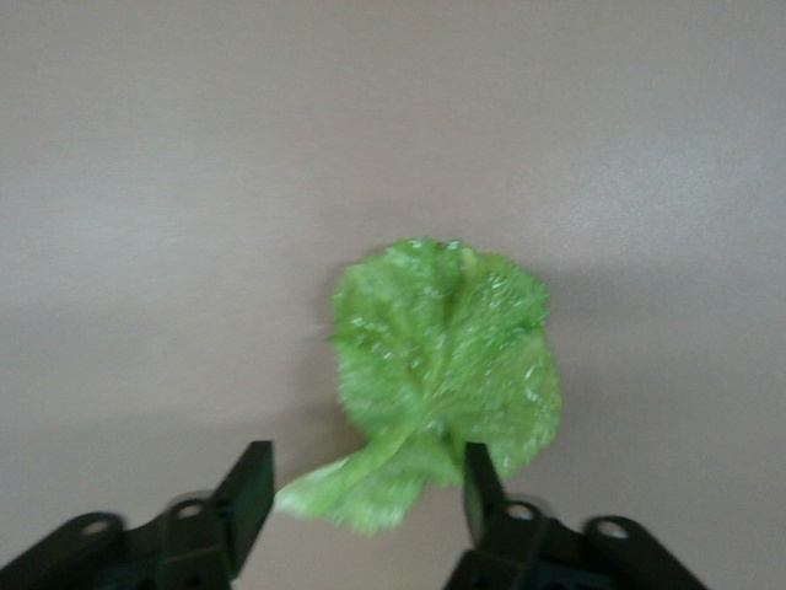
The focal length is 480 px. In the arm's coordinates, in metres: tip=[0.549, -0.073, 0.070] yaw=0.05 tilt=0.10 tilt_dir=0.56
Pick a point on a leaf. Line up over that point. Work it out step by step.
Leaf: pixel (446, 365)
Spot straight below the gripper: (364, 423)
Error right in the picture ≈ 0.040 m
Error up in the picture ≈ 0.026 m
Picture right, in the arm's axes = (cos(yaw), sin(yaw)) = (cos(0.05), sin(0.05)) = (0.999, 0.050)
Picture up, in the arm's axes = (-sin(yaw), cos(yaw)) = (-0.050, 0.999)
Move = error right · picture right + error up · picture up = 0.040 · (0.999, 0.050) + 0.026 · (-0.050, 0.999) = (0.039, 0.028) m
Goal = tip + move = (0.549, -0.073) + (0.039, 0.028) = (0.588, -0.045) m
Length of the move = √(0.039² + 0.028²) = 0.048 m
Already lined up (within 0.02 m)? 0.048 ≥ 0.02, so no
